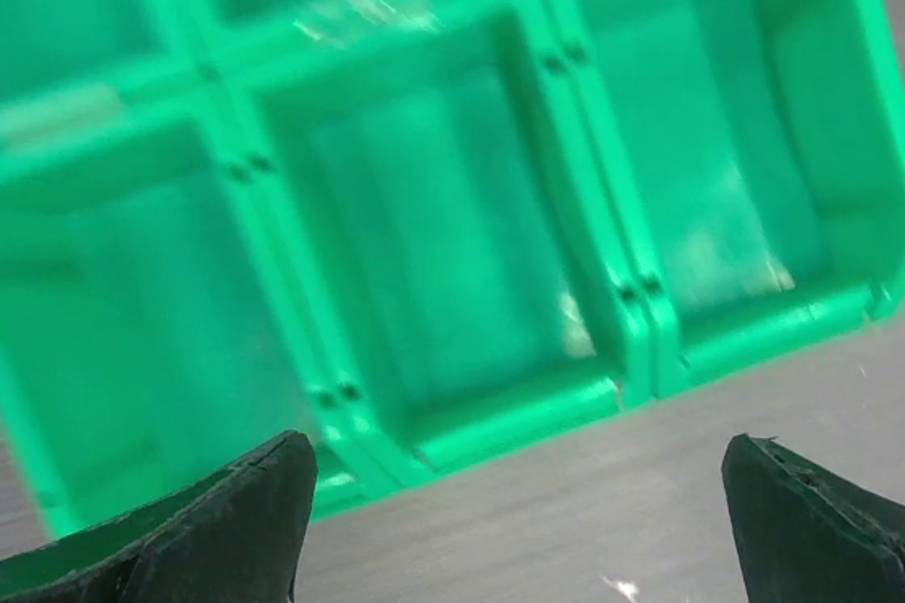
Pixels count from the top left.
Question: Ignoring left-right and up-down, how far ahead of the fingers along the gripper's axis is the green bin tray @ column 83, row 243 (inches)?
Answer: Approx. 6.4 in

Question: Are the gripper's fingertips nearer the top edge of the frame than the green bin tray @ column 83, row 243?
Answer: No

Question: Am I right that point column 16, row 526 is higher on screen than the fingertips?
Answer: No

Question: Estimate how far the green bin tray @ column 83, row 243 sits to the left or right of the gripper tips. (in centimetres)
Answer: 20.6 cm to the left

